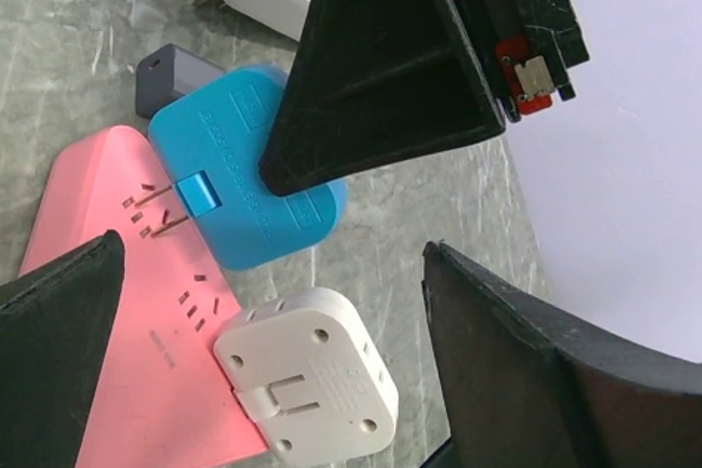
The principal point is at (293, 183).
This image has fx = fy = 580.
In cm, what are the coordinates of the blue plug in a camera-aligned frame (x right, y down, z forward) whose origin is the gripper's fingertip point?

-2.3, -3.4, 4.8

Please provide the camera-relative position of the white adapter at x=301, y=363 as an (x, y, z) triple in cm, using the convention x right, y down, z forward.

0.3, 6.5, 20.9

